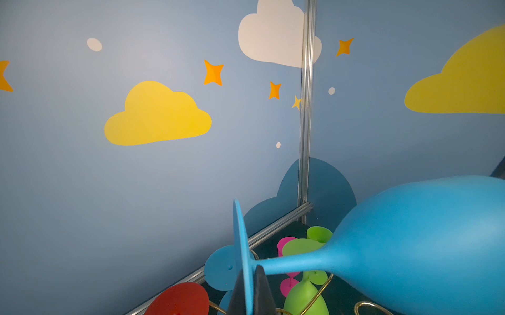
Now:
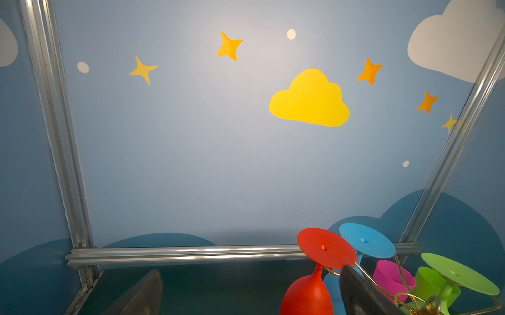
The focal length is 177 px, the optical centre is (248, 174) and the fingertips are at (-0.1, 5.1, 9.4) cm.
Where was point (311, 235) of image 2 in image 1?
[164, 301]
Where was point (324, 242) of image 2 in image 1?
[173, 306]
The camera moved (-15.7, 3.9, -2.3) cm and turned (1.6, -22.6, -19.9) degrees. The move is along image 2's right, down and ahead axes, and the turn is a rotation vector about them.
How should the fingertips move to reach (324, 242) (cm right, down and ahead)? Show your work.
Match in image 1: (173, 306)
Lens distortion: small
Without the rotation = (173, 306) rotated by (-1.6, 22.6, 19.9) degrees = (209, 278)
Parallax in x = 209 - 324 = -115 px
Pixels from centre = 209 - 248 = -39 px
Depth = (focal length * move right - pixels from centre * move ahead) / parallax = (177 * (-15.7) - (-39) * (-2.3)) / (-115) = (-2778.9 - 89.7) / (-115) = -2868.6 / (-115) = 24.9 cm
Right of the camera ≈ 10.7 cm
Down from the camera ≈ 8.8 cm
From the fingertips = (right, down, depth) - fingertips = (10.7, 8.8, 24.9) - (-0.1, 5.1, 9.4) = (10.8, 3.7, 15.5) cm
If I closed now, would that point be between the fingertips? no
